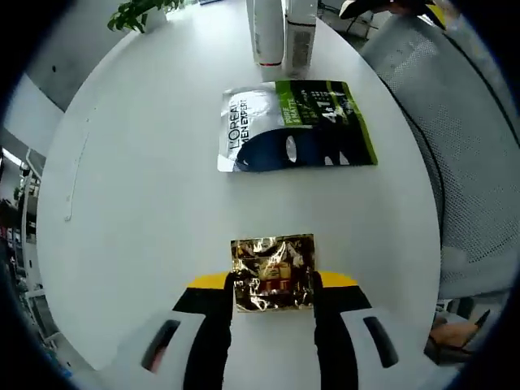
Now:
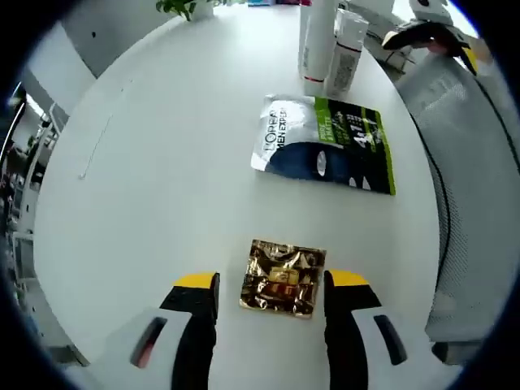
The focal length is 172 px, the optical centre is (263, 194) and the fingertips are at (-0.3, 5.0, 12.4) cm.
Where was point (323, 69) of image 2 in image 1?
[278, 51]
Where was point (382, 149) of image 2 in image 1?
[355, 119]
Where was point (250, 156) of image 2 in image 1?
[216, 159]
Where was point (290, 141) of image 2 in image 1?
[255, 134]
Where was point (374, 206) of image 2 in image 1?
[358, 180]
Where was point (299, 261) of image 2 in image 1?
[286, 251]
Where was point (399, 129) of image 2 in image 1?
[370, 95]
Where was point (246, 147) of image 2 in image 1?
[211, 150]
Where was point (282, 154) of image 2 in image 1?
[248, 149]
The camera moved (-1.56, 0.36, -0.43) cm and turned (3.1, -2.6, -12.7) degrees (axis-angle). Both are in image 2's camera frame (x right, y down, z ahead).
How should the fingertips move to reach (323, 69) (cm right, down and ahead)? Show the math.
In image 1: (278, 51)
Lens distortion: too large to triangulate
Estimated depth ≈ 14.6 cm
Right of the camera ≈ 6.7 cm
Down from the camera ≈ -14.0 cm
From the fingertips = (right, down, depth) - fingertips = (6.7, -14.0, 14.6) - (-0.3, 5.0, 12.4) = (7.0, -19.0, 2.2) cm
Between the fingers? no
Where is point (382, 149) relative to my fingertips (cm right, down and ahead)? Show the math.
In image 1: (355, 119)
Lens distortion: too large to triangulate
Estimated depth ≈ 16.5 cm
Right of the camera ≈ 14.2 cm
Down from the camera ≈ -5.5 cm
From the fingertips = (right, down, depth) - fingertips = (14.2, -5.5, 16.5) - (-0.3, 5.0, 12.4) = (14.5, -10.5, 4.1) cm
Between the fingers? no
